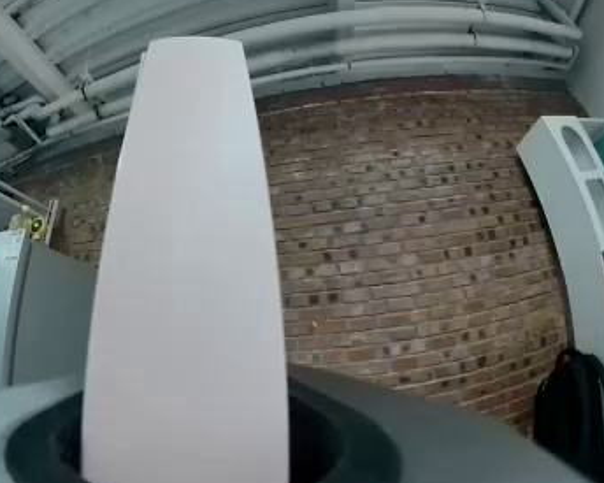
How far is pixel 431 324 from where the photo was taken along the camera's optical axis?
45.35 inches

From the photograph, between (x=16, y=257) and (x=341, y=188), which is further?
(x=341, y=188)

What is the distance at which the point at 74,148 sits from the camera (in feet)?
4.825

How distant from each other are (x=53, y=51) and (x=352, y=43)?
197.5 centimetres

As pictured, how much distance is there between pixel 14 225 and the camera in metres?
0.652

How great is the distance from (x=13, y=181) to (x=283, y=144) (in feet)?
7.807

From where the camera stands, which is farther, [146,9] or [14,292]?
[146,9]

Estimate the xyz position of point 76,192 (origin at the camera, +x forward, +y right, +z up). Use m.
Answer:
(1.325, -1.485, 0.332)

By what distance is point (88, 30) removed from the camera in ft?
3.368

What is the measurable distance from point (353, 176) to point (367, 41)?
2.593 ft

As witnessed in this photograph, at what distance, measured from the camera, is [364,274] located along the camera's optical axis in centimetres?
121.1

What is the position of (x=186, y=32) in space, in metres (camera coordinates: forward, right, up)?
(1.330, -0.639, 1.382)

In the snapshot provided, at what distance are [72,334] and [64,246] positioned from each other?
75.5 centimetres

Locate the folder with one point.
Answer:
(176, 304)

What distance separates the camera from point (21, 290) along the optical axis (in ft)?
1.801

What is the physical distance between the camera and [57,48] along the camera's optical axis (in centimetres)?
100.7

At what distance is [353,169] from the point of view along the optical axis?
4.562 ft
